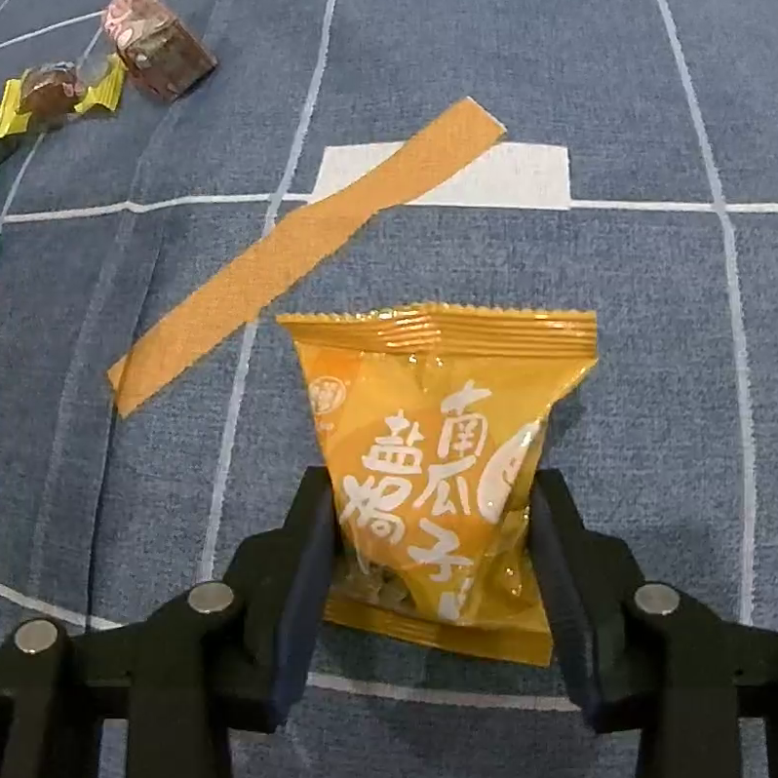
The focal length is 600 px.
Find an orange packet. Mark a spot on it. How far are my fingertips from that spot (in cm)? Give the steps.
Where the fingertips would meet: pixel (434, 491), depth ~ 12.9 cm
Orange packet: pixel (437, 432), depth ~ 11.2 cm
Ahead = object depth - fingertip depth = 11.2 - 12.9 = -1.7 cm
Right of the fingertips ~ 0.0 cm
Down from the fingertips ~ -1.6 cm
Distance = sqrt(ahead**2 + right**2 + down**2) = sqrt((-1.7)**2 + 0.0**2 + (-1.6)**2) = 2.3 cm
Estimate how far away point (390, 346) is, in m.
0.123
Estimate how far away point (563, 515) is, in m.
0.097
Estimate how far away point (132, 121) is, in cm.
19.5
